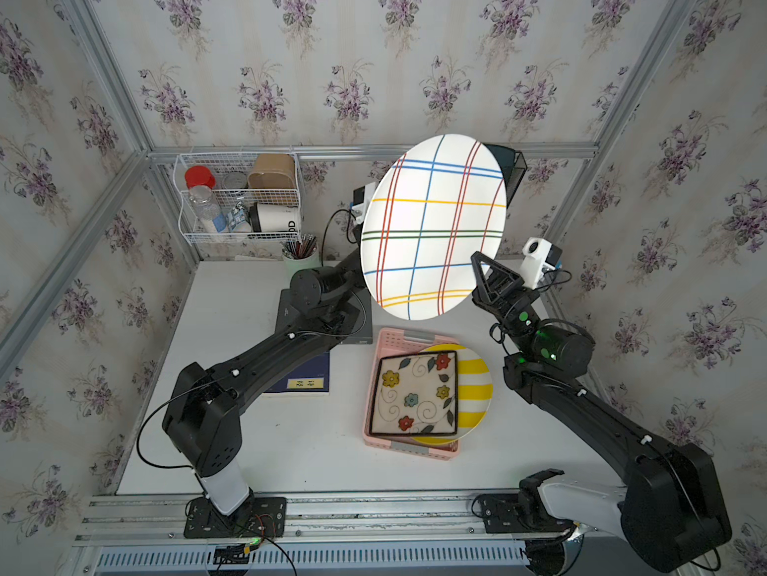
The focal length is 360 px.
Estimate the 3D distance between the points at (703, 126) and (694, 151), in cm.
4.7
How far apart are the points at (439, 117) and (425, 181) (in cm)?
58.3
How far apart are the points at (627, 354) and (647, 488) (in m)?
0.619
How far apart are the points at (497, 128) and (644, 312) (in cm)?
57.9
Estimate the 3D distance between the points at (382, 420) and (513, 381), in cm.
36.7
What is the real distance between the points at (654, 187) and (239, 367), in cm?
96.0
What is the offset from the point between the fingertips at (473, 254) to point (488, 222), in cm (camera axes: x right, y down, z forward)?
1.7, -4.6, -1.9
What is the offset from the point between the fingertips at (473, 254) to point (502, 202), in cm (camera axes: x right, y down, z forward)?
3.2, -7.4, -3.0
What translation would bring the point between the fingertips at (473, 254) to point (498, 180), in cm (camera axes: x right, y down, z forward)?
2.0, -10.0, -4.7
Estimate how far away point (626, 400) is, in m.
0.912
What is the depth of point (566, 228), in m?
1.147
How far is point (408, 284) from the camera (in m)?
0.505
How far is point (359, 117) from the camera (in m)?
0.932
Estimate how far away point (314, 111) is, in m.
0.910
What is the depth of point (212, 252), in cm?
124.9
